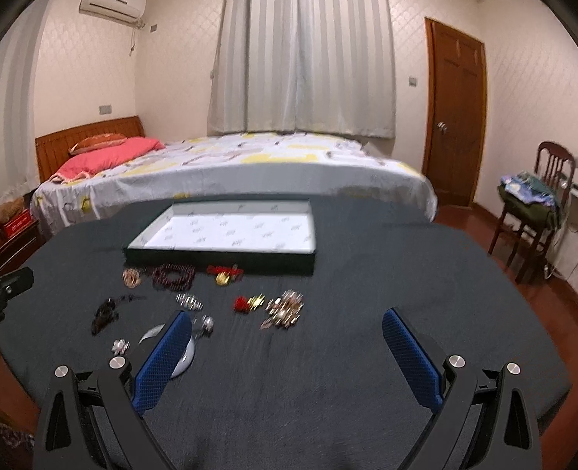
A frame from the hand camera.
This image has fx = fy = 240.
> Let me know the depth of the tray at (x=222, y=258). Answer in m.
About 0.33 meters
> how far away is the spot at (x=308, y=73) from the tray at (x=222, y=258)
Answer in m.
About 1.94 meters
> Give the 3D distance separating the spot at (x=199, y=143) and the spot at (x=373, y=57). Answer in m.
About 1.65 meters
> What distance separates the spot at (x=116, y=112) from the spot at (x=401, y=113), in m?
About 2.68 meters
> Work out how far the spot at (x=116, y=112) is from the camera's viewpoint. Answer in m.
About 1.58 meters
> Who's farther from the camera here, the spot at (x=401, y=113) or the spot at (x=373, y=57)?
The spot at (x=401, y=113)
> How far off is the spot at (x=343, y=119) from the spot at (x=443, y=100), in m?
About 1.09 meters
